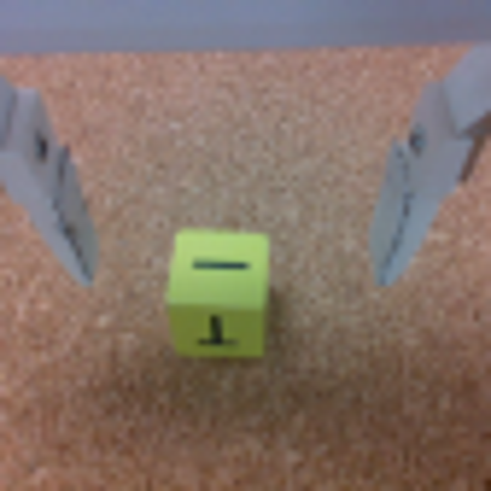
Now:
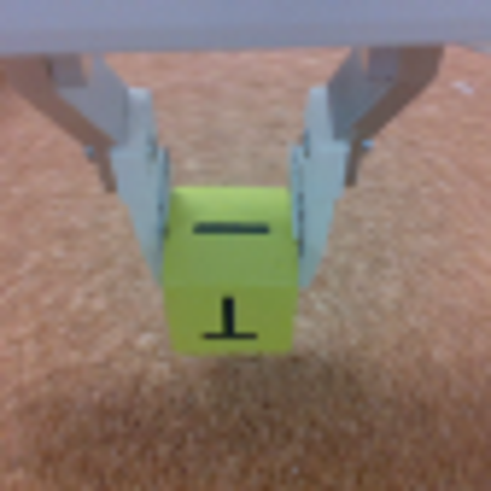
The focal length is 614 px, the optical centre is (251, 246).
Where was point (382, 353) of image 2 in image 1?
[307, 258]
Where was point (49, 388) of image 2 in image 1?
[33, 394]
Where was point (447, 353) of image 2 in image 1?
[354, 240]
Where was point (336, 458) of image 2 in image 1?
[306, 348]
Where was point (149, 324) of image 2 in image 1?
[100, 308]
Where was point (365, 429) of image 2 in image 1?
[318, 318]
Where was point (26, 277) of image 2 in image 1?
out of view
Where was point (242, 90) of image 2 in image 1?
[87, 85]
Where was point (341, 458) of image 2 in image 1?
[310, 346]
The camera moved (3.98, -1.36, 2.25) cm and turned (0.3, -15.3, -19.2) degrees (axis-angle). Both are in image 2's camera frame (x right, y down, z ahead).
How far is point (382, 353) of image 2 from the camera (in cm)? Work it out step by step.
In image 1: (307, 258)
Lens distortion: small
Without the rotation = (307, 258) rotated by (-0.3, 15.3, 19.2) degrees = (469, 309)
Shift in x = 469 - 382 = 87 px
Pixels from centre = 469 - 251 = 218 px
Depth = (focal length * move right - pixels from centre * move ahead) / shift = (614 * 3.98 - 218 * 2.25) / 87 = (2443.72 - 490.5) / 87 = 1953.22 / 87 = 22.5 cm
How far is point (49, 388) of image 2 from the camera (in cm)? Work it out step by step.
In image 1: (33, 394)
Lens distortion: small
Without the rotation = (33, 394) rotated by (-0.3, 15.3, 19.2) degrees = (168, 339)
Shift in x = 168 - 49 = 119 px
Pixels from centre = 168 - 251 = -83 px
Depth = (focal length * move right - pixels from centre * move ahead) / shift = (614 * 3.98 - (-83) * 2.25) / 119 = (2443.72 - (-186.75)) / 119 = 2630.47 / 119 = 22.1 cm
